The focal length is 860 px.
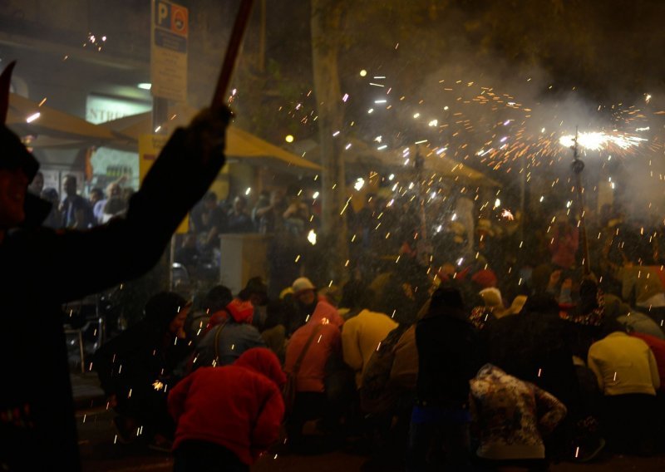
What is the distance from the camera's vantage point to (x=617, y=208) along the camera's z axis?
15367mm

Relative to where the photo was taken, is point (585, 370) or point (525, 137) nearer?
point (585, 370)

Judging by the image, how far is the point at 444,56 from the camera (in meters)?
15.4

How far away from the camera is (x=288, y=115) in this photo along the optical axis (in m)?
18.1

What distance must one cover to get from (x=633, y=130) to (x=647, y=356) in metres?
8.89

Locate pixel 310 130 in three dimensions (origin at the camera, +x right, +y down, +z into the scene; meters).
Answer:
(-0.51, -2.43, 19.67)

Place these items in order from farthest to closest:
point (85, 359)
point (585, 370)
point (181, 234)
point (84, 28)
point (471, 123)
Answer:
point (84, 28), point (471, 123), point (181, 234), point (85, 359), point (585, 370)

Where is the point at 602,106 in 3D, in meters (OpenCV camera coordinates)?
(4.98, -2.39, 15.83)

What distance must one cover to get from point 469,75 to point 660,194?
4367 mm

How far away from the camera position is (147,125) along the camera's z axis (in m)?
14.6

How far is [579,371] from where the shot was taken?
797cm

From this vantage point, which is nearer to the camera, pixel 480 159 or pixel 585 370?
pixel 585 370

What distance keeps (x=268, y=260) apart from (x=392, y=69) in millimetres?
5210

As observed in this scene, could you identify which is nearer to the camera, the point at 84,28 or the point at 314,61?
the point at 314,61

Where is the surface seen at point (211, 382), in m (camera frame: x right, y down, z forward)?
(-0.64, 0.77, 4.52)

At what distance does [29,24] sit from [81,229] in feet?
57.4

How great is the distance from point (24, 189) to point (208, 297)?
24.1 feet

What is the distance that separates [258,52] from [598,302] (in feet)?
41.8

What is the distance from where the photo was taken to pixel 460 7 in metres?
15.2

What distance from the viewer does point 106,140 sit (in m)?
13.9

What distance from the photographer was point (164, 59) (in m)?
8.84

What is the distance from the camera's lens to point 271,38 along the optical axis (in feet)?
66.4

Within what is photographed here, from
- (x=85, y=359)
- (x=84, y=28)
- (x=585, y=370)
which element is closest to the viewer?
(x=585, y=370)
